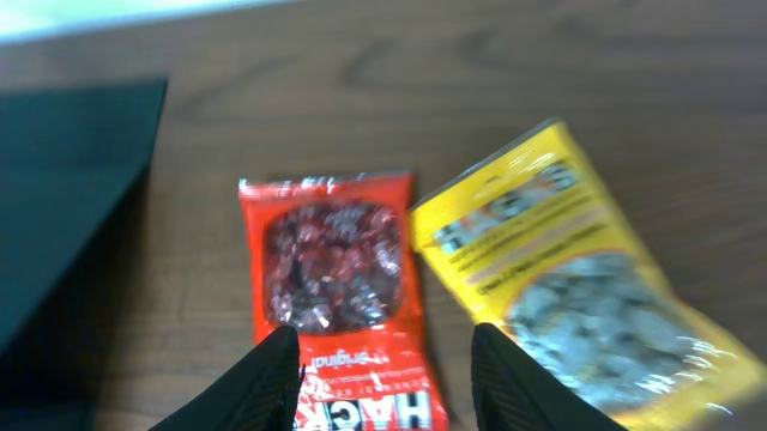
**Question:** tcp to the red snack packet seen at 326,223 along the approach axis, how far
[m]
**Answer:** about 0.137 meters

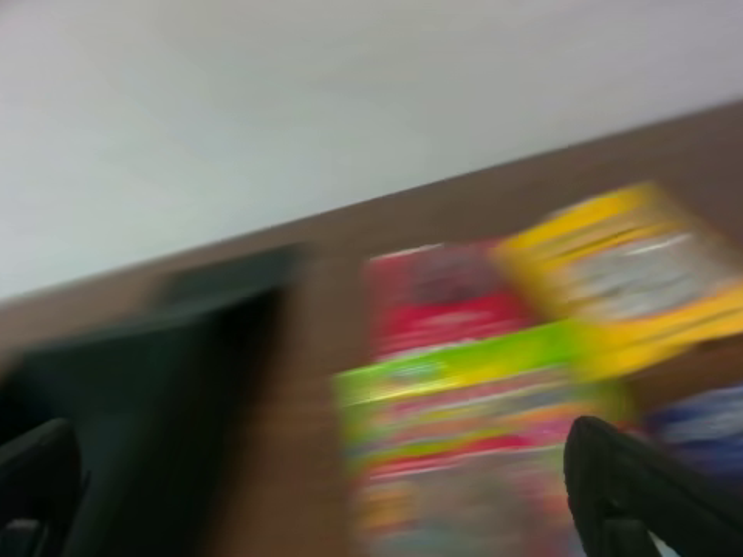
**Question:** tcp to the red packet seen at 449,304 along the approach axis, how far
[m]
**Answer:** about 0.243 meters

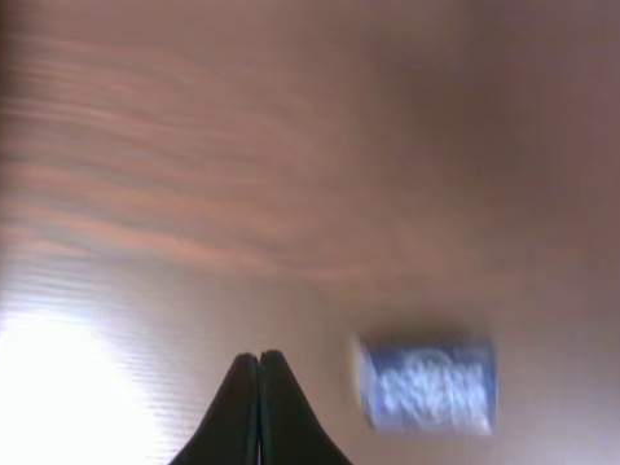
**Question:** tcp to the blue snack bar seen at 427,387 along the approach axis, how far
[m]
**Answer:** about 0.116 meters

